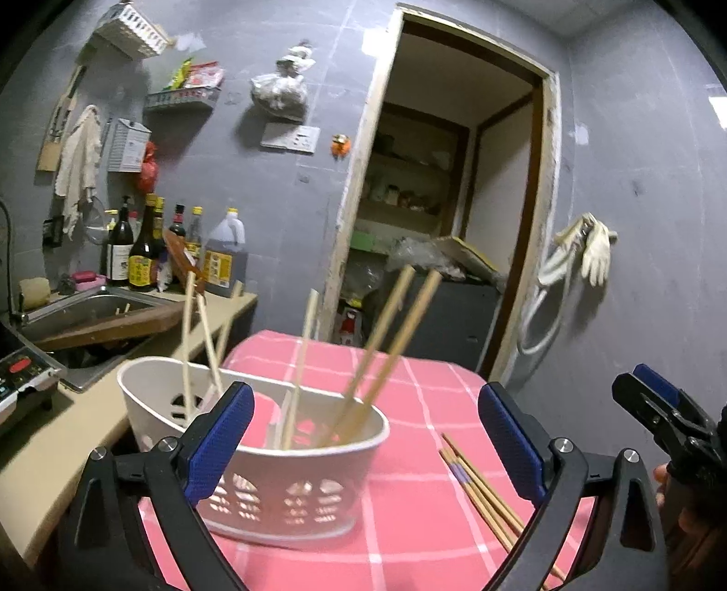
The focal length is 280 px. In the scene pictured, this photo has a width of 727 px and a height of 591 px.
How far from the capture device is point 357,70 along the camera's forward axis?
0.725m

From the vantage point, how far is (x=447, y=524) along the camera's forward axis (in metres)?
0.202

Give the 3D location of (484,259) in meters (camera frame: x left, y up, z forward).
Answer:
(-0.606, 0.185, 1.325)

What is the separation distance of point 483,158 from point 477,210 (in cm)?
41.9

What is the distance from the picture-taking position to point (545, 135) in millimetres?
856

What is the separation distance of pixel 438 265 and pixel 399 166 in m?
1.093

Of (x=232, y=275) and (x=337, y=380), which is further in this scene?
(x=232, y=275)

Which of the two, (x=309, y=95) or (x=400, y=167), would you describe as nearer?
(x=309, y=95)

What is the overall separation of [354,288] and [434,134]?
1.429 meters

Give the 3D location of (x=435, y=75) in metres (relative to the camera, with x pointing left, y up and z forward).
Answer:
(-0.499, 1.543, 1.483)

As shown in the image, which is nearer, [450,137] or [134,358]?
[134,358]

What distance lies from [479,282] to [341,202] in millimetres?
895

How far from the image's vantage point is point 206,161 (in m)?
0.742

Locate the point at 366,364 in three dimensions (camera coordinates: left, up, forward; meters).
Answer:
(-0.002, -0.048, 0.193)

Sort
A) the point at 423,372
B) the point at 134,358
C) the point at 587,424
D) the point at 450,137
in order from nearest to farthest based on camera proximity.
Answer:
the point at 134,358, the point at 423,372, the point at 587,424, the point at 450,137

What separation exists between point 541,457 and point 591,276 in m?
0.887

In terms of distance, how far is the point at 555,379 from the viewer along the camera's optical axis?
2.733 feet

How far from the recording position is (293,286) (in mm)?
862

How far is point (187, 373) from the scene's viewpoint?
0.577 feet

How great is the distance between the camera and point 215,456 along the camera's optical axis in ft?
0.233

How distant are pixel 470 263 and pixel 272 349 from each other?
1156 mm

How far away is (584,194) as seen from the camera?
0.792 metres

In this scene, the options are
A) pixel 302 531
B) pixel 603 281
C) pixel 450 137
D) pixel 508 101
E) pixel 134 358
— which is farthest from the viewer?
pixel 450 137
